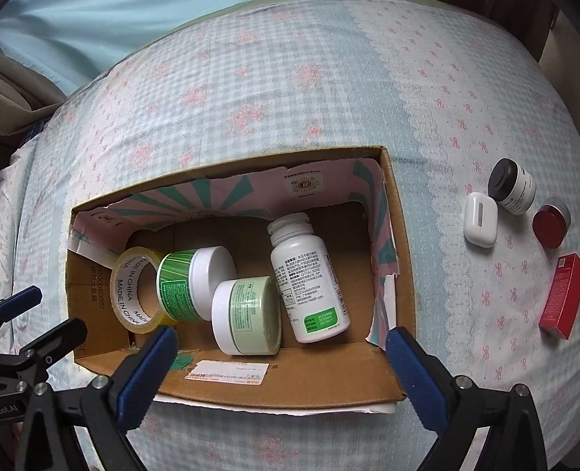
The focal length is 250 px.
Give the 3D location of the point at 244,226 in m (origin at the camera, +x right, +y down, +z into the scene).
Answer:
(-0.046, -0.010, 0.251)

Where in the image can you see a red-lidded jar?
(551,223)

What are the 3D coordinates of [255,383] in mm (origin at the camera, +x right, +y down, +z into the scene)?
(-24, 106, 155)

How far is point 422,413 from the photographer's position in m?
0.065

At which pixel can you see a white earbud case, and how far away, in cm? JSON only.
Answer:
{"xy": [481, 220], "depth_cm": 19.9}

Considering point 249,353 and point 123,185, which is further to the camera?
point 123,185

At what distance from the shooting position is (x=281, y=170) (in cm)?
16.8

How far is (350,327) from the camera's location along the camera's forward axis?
216 millimetres

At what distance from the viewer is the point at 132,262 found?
0.241 m

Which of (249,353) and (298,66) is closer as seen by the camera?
(249,353)

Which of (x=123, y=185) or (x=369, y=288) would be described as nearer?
(x=369, y=288)

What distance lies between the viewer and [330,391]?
0.447 ft

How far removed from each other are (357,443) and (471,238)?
246 mm

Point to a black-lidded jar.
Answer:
(512, 187)

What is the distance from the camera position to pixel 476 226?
0.200m

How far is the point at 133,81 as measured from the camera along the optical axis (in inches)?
14.35

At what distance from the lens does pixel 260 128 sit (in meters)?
0.275

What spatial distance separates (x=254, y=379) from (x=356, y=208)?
0.583ft

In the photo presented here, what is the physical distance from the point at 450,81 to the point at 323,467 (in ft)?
1.707

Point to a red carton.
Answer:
(564, 302)

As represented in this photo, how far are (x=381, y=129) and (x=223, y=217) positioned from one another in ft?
0.662
